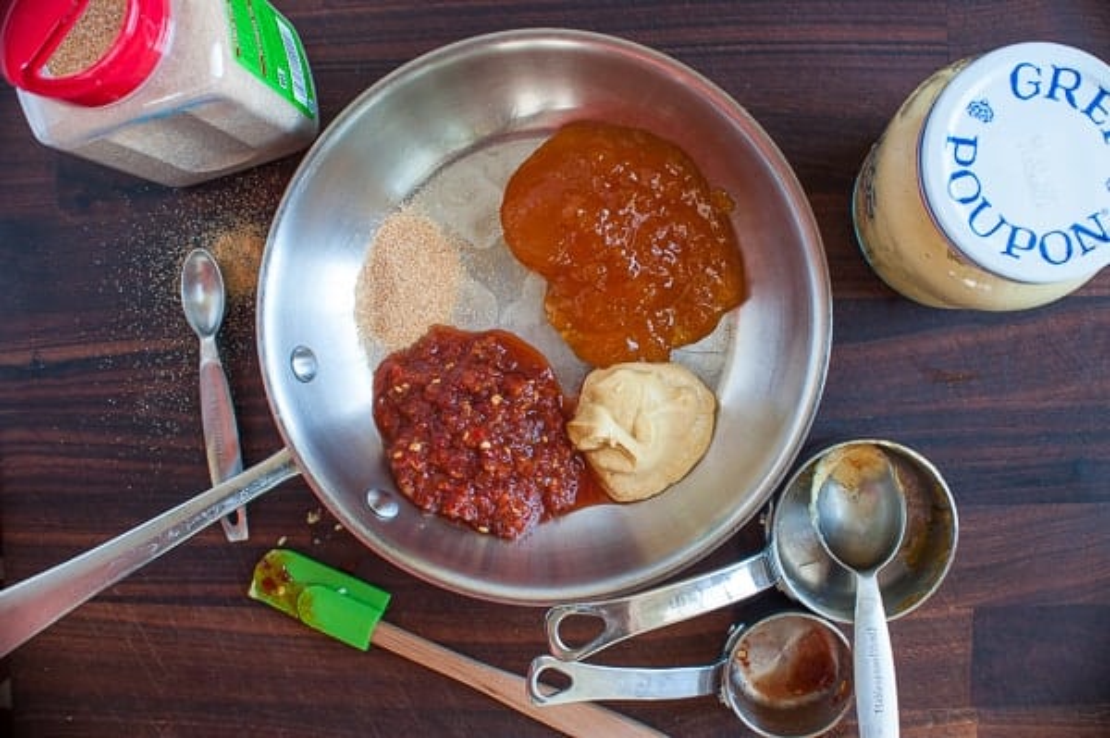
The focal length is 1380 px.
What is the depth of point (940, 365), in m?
0.617
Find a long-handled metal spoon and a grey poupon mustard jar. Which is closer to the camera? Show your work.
Long-handled metal spoon: pixel (211, 374), depth ≈ 62.4 cm
Grey poupon mustard jar: pixel (992, 182), depth ≈ 51.9 cm
Comparison: 51.9 < 62.4
Closer to the camera: grey poupon mustard jar
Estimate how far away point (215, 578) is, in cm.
63.9
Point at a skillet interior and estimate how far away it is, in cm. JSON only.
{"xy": [502, 130], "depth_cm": 63.6}
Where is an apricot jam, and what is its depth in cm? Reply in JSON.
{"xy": [624, 241], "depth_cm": 60.8}
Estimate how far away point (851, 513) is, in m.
0.605
